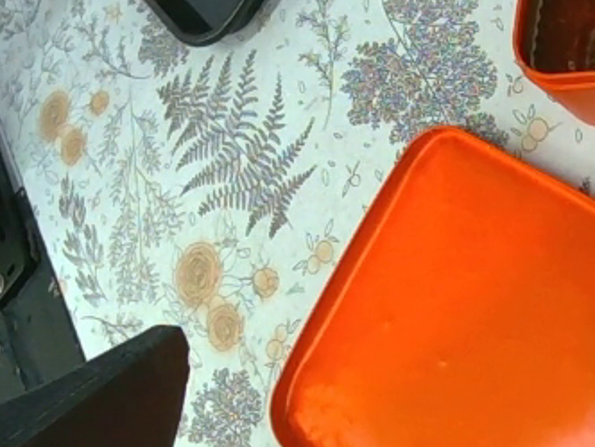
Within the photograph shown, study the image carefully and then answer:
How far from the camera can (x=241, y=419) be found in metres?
0.437

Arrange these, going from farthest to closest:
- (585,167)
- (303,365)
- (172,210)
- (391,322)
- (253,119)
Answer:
(172,210) → (253,119) → (303,365) → (391,322) → (585,167)

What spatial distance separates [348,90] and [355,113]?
0.050 ft

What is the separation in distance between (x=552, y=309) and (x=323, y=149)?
0.537 feet

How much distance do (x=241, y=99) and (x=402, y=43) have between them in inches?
4.63

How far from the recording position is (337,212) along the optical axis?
41.7 cm

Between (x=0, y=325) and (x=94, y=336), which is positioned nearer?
(x=94, y=336)

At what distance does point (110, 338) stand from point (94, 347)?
0.018m

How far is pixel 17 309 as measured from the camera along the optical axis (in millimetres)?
600

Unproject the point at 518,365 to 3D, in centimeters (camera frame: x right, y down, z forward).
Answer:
(9.7, 6.2, 32.9)

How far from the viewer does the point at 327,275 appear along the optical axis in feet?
1.361

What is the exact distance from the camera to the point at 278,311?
1.418 feet

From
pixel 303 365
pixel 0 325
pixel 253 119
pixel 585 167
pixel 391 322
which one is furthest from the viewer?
pixel 0 325

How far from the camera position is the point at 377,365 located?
379mm

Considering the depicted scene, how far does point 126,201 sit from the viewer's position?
0.541 meters

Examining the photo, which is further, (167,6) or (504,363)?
(167,6)

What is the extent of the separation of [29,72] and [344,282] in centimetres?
37.5

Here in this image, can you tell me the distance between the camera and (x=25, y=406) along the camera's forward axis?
4.24 inches

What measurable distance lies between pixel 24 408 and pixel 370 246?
296 millimetres

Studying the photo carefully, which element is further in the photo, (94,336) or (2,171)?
(2,171)

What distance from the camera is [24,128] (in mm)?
643

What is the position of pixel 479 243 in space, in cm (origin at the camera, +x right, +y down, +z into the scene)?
(8.5, 0.9, 35.2)

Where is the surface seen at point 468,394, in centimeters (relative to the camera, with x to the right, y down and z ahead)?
(7.8, 7.7, 34.3)
